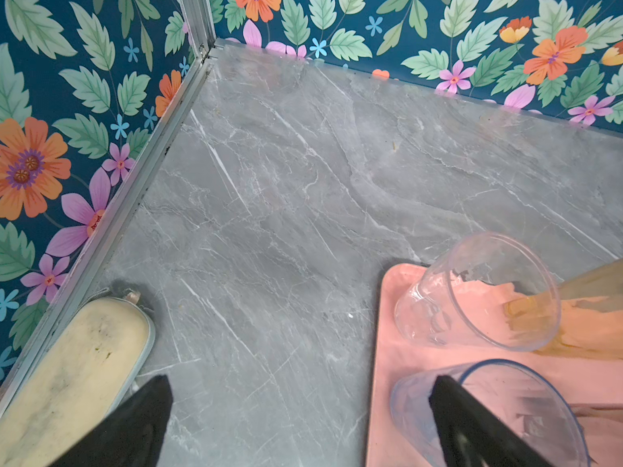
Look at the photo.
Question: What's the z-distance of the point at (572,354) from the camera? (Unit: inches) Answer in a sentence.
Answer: The point at (572,354) sits 10.6 inches from the camera.

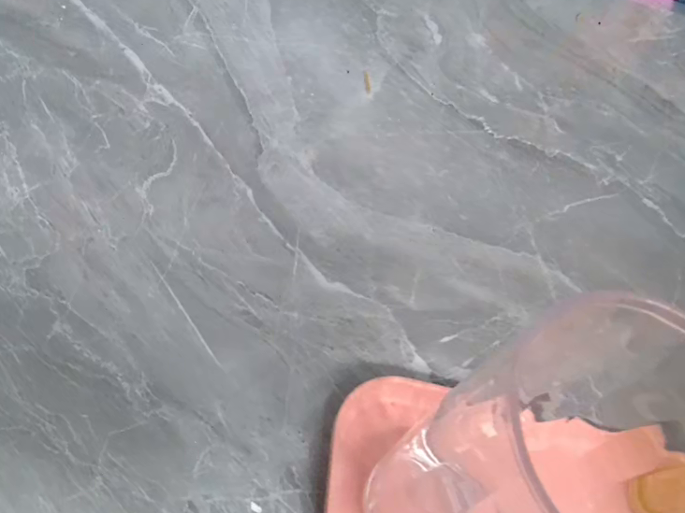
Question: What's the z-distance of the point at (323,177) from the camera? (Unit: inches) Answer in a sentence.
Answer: The point at (323,177) sits 15.2 inches from the camera.

